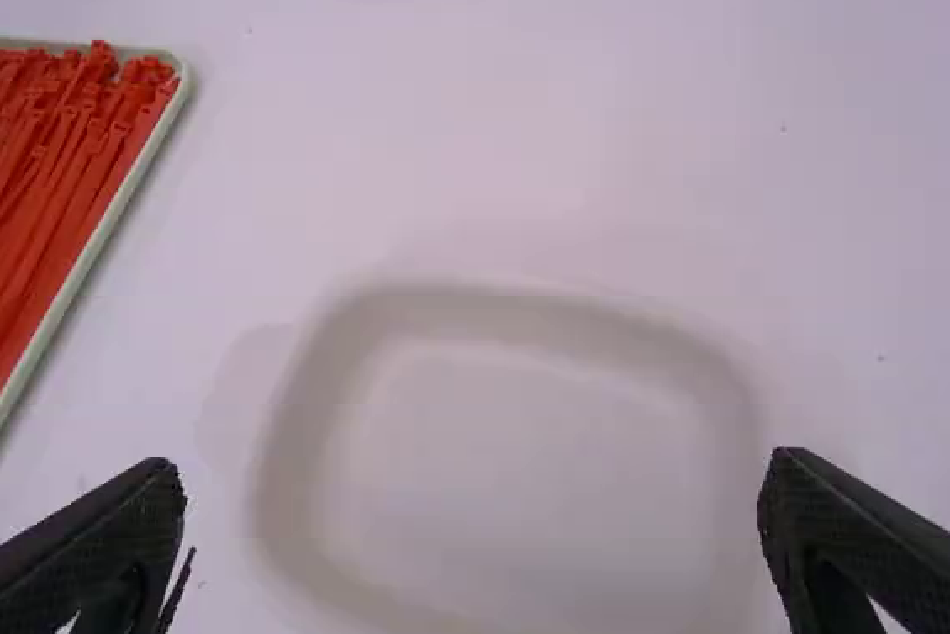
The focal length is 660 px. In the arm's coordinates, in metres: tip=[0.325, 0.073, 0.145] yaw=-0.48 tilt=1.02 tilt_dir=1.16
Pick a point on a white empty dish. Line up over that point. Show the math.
White empty dish: at (503, 461)
Spot straight below the gripper: (532, 595)
Offset right in the picture ≈ -0.009 m
Offset up in the picture ≈ 0.050 m
Picture right, in the arm's axes = (cos(yaw), sin(yaw)) = (cos(-0.48), sin(-0.48)) = (0.887, -0.462)
Picture up, in the arm's axes = (-sin(yaw), cos(yaw)) = (0.462, 0.887)
Move = offset right × picture right + offset up × picture up = -0.009 × (0.887, -0.462) + 0.050 × (0.462, 0.887) = (0.015, 0.049) m
Goal = tip + move = (0.325, 0.073) + (0.015, 0.049) = (0.340, 0.122) m
Distance to move = √(0.015² + 0.049²) = 0.051 m
Lined up before the move (within 0.02 m)? 0.051 ≥ 0.02, so no
